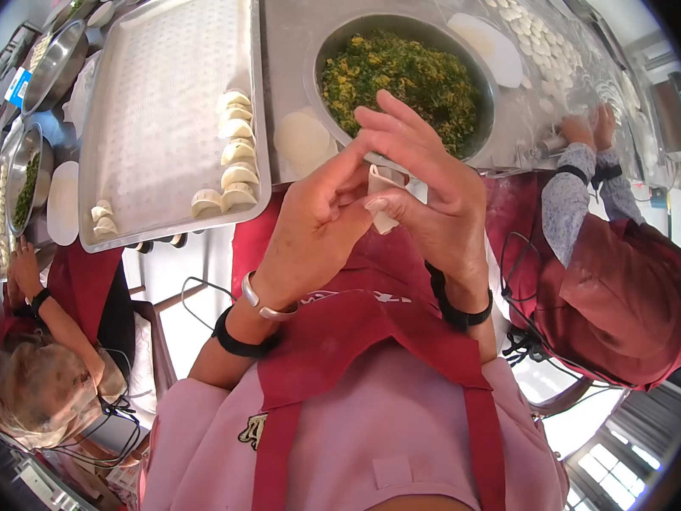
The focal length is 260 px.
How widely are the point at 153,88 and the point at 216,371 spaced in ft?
1.660

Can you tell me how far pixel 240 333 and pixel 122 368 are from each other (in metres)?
0.556

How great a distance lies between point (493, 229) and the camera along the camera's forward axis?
0.511 m

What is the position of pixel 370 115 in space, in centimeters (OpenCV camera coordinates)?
(2.2, -9.8, 16.4)

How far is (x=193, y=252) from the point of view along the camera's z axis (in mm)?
983

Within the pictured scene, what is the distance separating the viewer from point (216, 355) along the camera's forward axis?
23.1 centimetres

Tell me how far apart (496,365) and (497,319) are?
360mm

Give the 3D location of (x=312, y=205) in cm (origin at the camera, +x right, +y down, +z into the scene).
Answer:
(-1.8, -3.3, 17.0)

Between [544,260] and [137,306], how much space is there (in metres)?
0.987

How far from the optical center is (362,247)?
1.408ft

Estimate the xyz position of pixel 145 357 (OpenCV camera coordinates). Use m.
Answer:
(-0.528, 0.290, 0.528)

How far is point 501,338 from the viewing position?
1.786ft

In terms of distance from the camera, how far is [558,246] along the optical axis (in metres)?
0.284

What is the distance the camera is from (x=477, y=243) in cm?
18.2

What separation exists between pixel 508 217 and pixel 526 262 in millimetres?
110

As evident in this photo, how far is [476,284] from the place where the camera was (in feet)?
0.673

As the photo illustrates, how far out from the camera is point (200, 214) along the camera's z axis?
1.152ft
